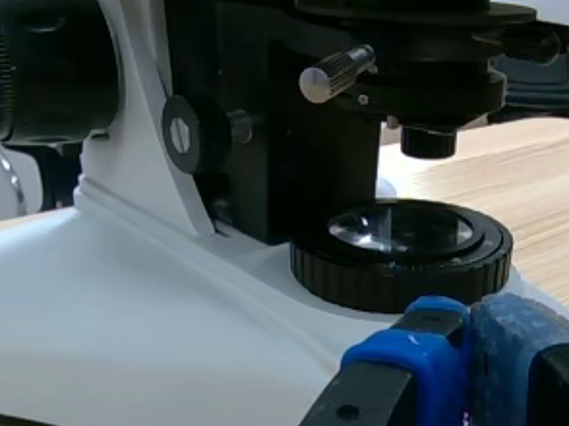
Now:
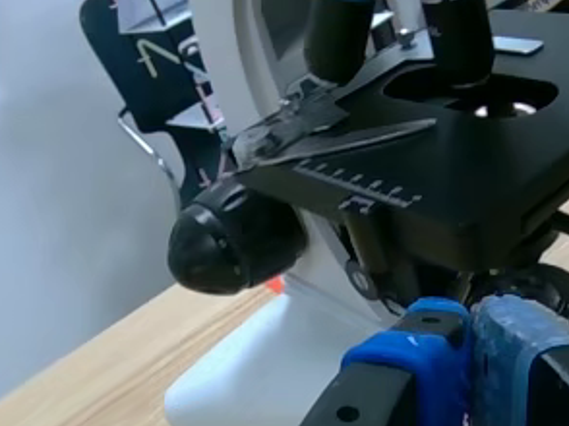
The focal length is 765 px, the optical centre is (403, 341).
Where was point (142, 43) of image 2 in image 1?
hidden
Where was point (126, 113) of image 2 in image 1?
out of view
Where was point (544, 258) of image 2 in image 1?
hidden
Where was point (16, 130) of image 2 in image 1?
out of view
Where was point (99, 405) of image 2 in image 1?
out of view
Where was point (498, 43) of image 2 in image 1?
out of view
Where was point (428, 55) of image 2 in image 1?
out of view
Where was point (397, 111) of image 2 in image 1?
out of view
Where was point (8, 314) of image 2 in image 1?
out of view
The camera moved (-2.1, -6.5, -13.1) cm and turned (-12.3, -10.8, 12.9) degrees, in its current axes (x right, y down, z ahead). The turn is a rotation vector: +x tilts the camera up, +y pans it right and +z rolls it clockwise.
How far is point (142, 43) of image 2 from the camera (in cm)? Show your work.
Same point in image 1: hidden, so can't triangulate
Depth ≈ 121.8 cm
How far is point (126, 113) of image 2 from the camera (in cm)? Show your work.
Same point in image 1: out of view, so can't triangulate
Depth ≈ 138.1 cm
